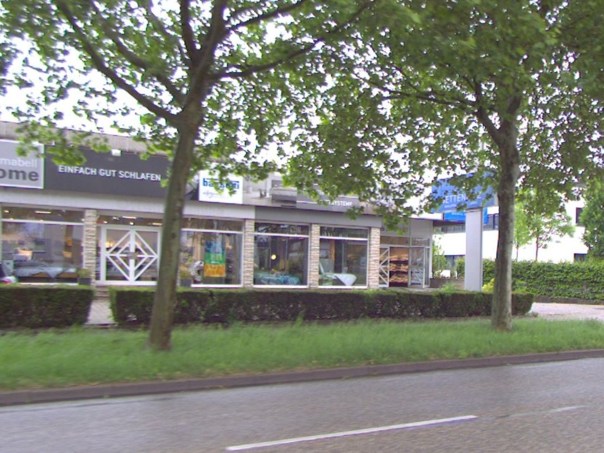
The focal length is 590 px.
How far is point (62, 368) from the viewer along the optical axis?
8214mm

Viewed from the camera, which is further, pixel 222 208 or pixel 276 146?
pixel 222 208

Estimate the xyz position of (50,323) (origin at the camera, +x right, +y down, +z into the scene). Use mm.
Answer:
(-5561, 2092, 13368)

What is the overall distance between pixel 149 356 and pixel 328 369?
2.76m

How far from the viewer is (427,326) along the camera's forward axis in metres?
13.0

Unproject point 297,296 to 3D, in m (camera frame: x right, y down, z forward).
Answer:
(-0.09, 1.83, 15.81)

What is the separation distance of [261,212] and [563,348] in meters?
14.9

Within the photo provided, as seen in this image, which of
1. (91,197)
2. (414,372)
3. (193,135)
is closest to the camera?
(414,372)

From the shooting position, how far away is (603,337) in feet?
41.4

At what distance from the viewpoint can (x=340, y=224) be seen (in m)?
29.1

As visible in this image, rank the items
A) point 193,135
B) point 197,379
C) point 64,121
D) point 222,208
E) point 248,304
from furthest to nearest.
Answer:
1. point 222,208
2. point 248,304
3. point 64,121
4. point 193,135
5. point 197,379

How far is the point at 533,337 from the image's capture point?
1185cm

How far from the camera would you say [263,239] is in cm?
3764

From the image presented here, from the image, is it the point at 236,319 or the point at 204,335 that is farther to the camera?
the point at 236,319

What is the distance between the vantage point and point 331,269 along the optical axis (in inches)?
1054

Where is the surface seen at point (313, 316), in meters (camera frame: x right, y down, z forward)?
(0.32, 2.37, 16.01)

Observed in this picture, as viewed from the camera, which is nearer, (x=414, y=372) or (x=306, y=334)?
(x=414, y=372)

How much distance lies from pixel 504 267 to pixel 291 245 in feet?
117

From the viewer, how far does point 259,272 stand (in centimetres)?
2516

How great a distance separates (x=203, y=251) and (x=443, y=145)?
52.7 feet

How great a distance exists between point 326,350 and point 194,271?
1517 centimetres

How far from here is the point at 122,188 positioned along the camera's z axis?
22.1 metres

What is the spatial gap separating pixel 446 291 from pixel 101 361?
11830 millimetres
